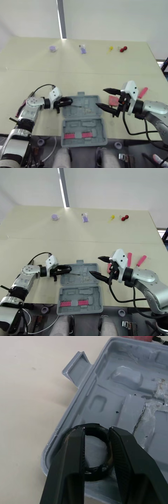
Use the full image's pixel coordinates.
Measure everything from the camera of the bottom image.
From where this photo was taken, how far away is the spot at pixel (47,426)? Tell me briefly. -> That's 11.7 cm.
Check whether the distance from the camera to the black tape roll seen at (91,426) exceeds 20 cm. Write 1 for yes and 0 for no. -> 0
From the camera, how far is the spot at pixel (135,360)? Tell me briefly. -> That's 16.8 cm.
Estimate how far from the lens the spot at pixel (98,465) is. Tell me briefly. -> Maybe 9.2 cm.
What's the camera's distance to the spot at pixel (132,408)? Tell me briefly. -> Estimated at 11.9 cm.
Of the spot at pixel (97,401) and the spot at pixel (112,429), which lies nearer to the camera? Tell me briefly. -> The closer one is the spot at pixel (112,429).
